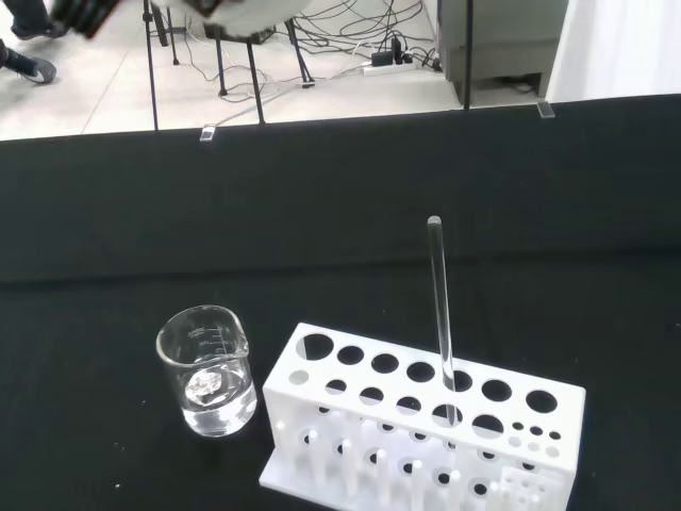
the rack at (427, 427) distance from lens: 46 cm
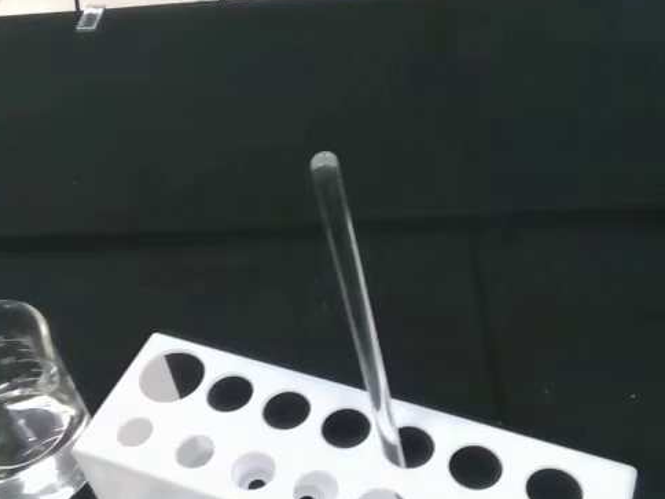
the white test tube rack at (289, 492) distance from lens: 34 cm
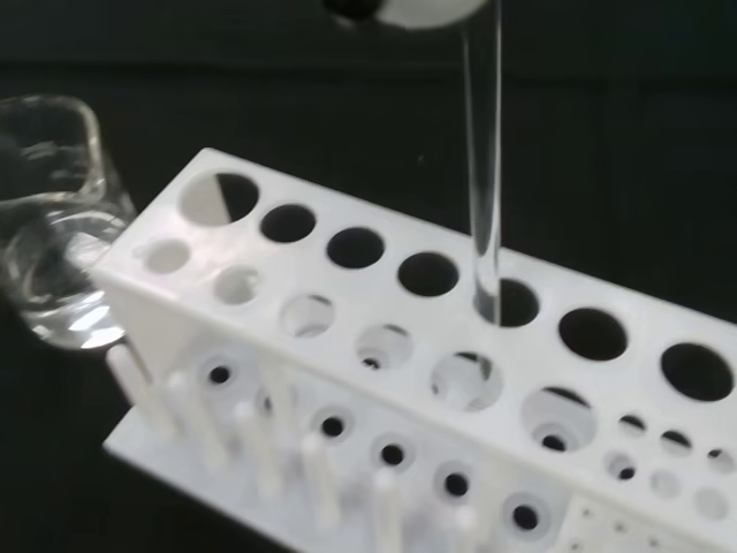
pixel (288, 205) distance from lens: 27 cm
